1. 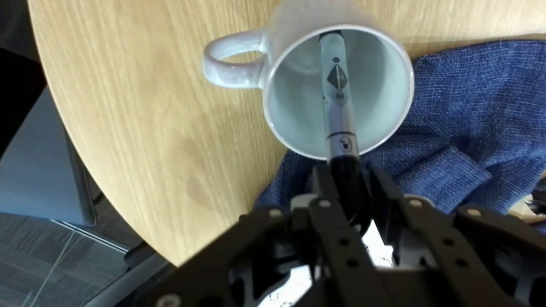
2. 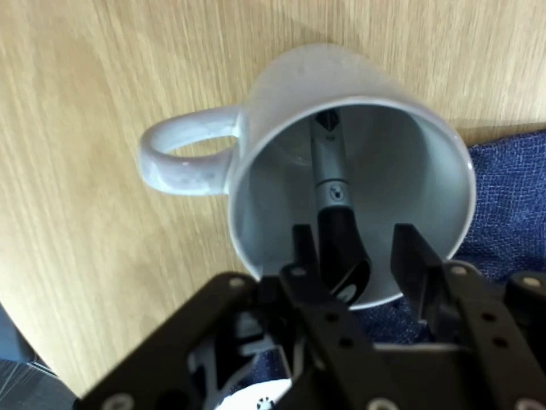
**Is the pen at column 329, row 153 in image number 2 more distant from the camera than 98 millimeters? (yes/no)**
Yes.

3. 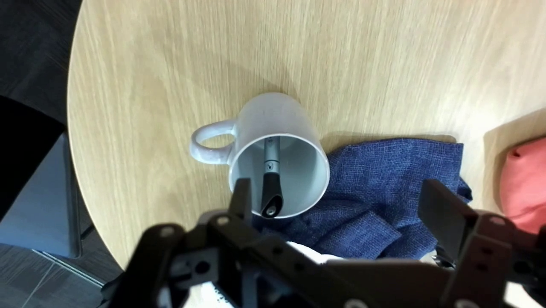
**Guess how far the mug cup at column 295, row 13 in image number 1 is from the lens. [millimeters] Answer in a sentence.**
The camera sees the mug cup at column 295, row 13 in image number 1 at a depth of 214 millimeters.

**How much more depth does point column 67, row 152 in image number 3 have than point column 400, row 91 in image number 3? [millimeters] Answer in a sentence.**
The additional distance from the camera to point column 67, row 152 in image number 3, beyond point column 400, row 91 in image number 3, is 264 millimeters.

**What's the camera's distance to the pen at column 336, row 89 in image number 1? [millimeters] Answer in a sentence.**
The camera sees the pen at column 336, row 89 in image number 1 at a depth of 187 millimeters.

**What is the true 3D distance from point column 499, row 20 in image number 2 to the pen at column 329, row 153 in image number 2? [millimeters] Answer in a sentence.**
The estimated distance from the pen at column 329, row 153 in image number 2 to point column 499, row 20 in image number 2 is 135 millimeters.

